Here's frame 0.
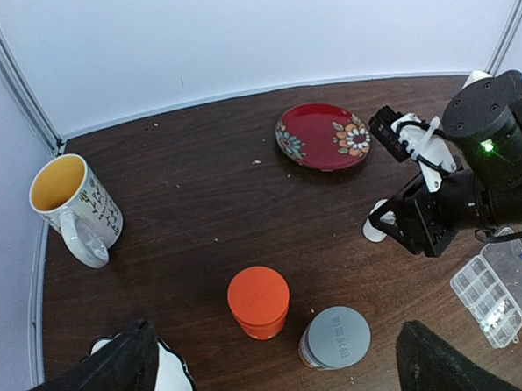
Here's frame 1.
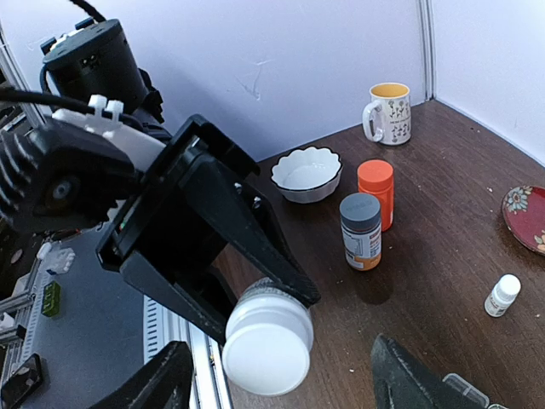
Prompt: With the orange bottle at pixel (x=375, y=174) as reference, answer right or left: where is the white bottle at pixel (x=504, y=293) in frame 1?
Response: Right.

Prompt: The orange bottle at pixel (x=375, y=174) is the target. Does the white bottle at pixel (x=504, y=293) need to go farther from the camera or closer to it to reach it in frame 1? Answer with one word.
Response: Farther.

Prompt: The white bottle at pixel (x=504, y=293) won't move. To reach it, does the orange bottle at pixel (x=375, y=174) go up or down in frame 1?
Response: Down.

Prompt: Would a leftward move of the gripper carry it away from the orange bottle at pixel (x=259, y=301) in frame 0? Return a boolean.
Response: False

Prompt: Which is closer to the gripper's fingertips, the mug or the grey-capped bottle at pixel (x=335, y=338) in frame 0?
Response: The grey-capped bottle.

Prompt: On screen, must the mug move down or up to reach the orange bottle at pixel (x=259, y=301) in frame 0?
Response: Down.

